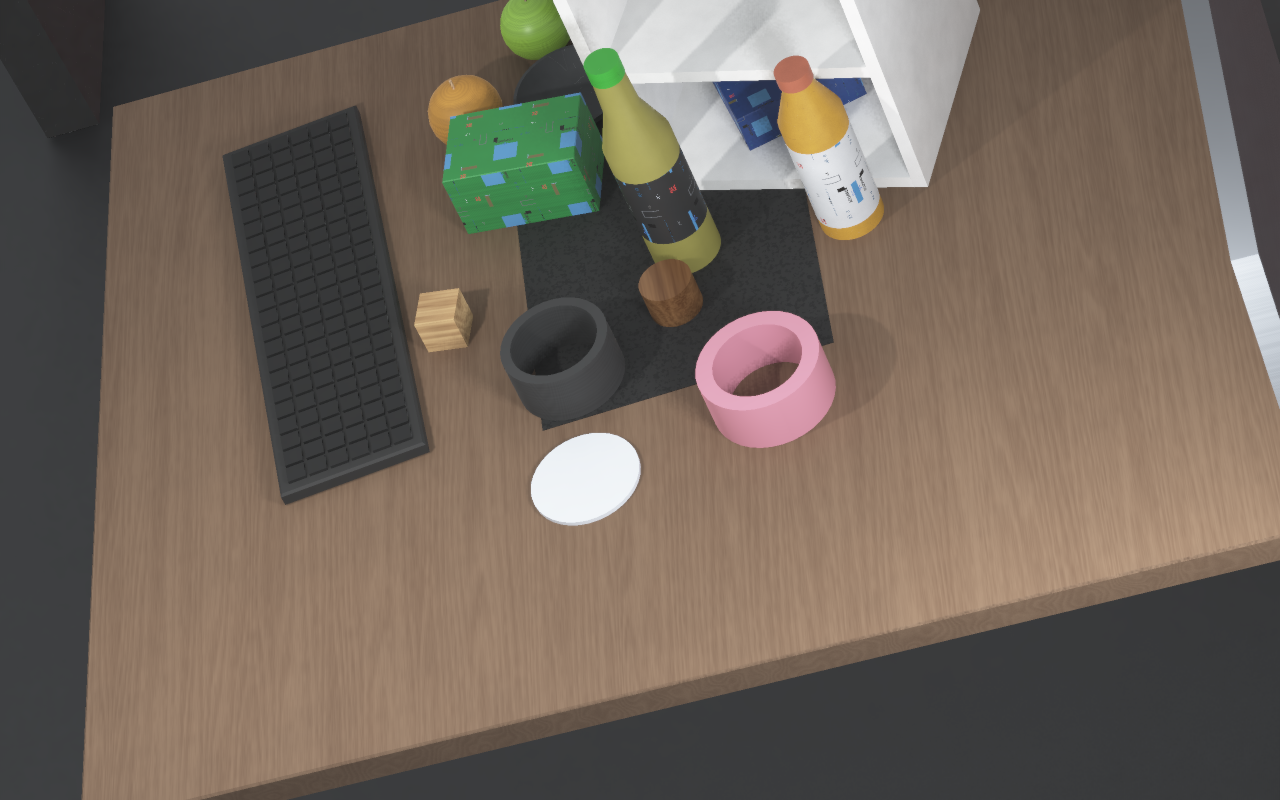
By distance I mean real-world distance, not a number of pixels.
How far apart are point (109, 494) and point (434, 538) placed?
0.324 meters

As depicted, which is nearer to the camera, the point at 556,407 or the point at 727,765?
the point at 556,407

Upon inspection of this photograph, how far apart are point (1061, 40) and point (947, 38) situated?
3.96 inches

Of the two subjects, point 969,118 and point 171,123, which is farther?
point 171,123

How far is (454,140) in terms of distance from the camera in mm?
3886

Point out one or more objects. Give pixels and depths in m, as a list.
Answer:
- bottle (826, 153): 3.682 m
- cube (443, 320): 3.796 m

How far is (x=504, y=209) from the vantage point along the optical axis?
387.9 cm

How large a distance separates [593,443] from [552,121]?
324 millimetres

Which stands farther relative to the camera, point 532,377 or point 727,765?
point 727,765

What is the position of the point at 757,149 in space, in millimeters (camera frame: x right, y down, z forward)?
(100, -214, 3844)

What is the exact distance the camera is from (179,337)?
12.924 ft

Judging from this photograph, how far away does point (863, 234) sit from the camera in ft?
12.319

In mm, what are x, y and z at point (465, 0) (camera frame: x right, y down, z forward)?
(-216, -495, 5574)

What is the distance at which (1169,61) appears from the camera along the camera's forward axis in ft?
12.382

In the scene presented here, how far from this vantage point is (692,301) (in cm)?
374.6

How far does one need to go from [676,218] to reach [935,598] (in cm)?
44.9

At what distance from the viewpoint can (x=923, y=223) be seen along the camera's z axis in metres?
3.743

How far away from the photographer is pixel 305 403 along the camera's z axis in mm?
3812
